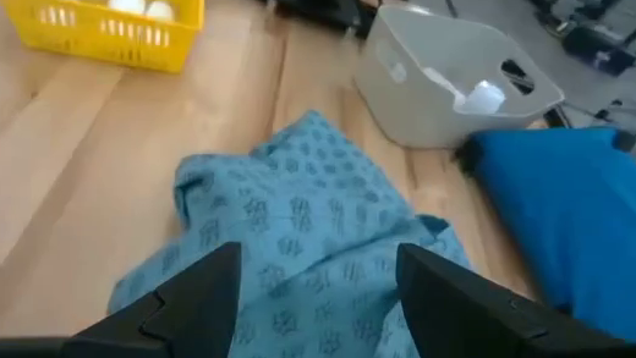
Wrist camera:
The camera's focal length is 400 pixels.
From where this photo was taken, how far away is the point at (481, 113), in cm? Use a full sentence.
The point at (481, 113) sits 40.1 centimetres from the camera.

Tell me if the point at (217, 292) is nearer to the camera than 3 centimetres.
No

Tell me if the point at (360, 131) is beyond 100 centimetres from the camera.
No

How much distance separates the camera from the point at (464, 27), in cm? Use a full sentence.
The point at (464, 27) is at a depth of 50.1 centimetres.

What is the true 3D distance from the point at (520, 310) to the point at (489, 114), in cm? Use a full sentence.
As the crow flies, the point at (520, 310) to the point at (489, 114) is 38.1 centimetres.

